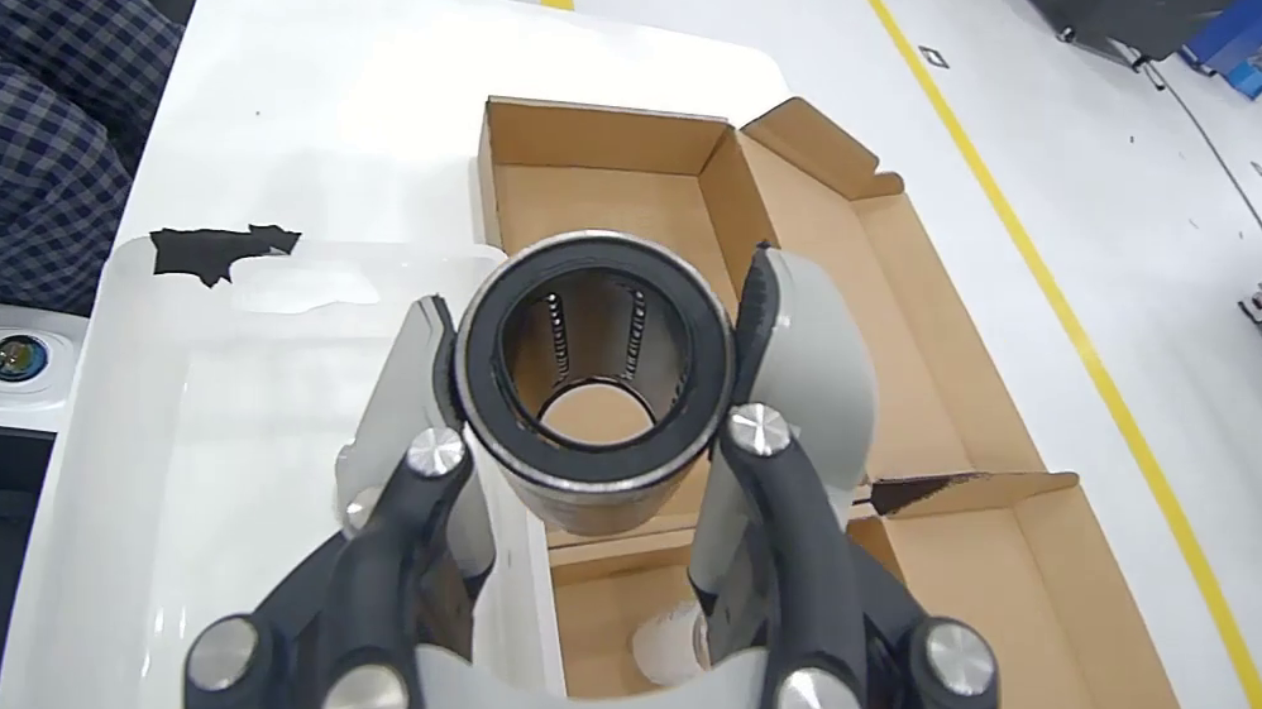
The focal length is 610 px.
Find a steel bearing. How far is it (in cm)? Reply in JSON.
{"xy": [589, 463], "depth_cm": 10.2}
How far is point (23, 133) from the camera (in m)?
0.484
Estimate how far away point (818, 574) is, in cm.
7.0
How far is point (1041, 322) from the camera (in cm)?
160.5
